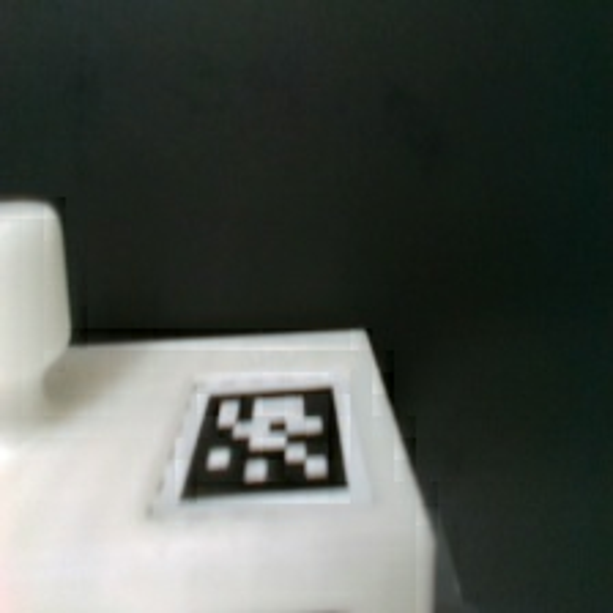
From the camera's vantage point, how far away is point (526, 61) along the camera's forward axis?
0.293ft

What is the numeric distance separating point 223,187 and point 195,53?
0.051ft

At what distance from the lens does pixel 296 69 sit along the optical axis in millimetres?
88

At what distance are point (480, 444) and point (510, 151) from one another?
37 mm

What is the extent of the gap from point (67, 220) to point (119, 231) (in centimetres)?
1.0

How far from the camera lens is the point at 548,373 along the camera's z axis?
98 millimetres

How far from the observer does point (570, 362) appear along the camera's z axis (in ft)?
0.32

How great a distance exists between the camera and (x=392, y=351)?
9.6cm

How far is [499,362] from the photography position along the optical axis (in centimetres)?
9.7

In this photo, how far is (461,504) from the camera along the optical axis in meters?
0.10

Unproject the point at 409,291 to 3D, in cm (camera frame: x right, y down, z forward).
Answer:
(2.1, -0.1, 9.4)

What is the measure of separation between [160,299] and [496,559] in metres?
0.09

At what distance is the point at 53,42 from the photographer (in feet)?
0.28

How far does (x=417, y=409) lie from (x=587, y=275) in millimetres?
41

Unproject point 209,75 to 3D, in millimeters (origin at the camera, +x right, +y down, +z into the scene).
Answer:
(-20, -26, 87)

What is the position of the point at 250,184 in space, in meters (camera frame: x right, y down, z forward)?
(-0.013, -0.014, 0.090)

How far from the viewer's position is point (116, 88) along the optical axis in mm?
87
